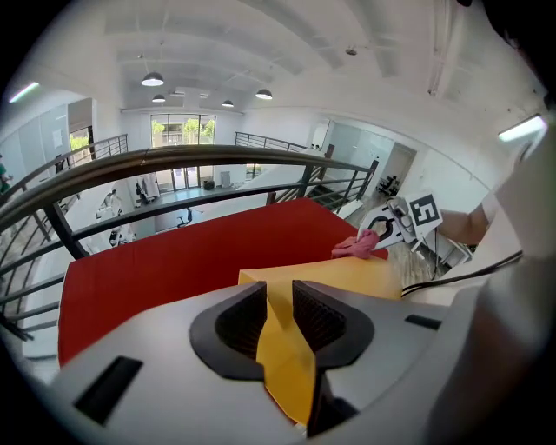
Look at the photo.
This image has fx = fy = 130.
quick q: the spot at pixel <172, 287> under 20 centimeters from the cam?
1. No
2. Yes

1

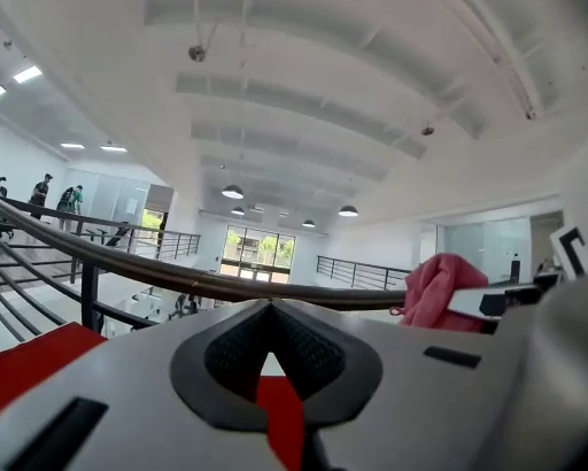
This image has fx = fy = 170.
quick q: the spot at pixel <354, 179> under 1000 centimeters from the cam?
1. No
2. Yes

2

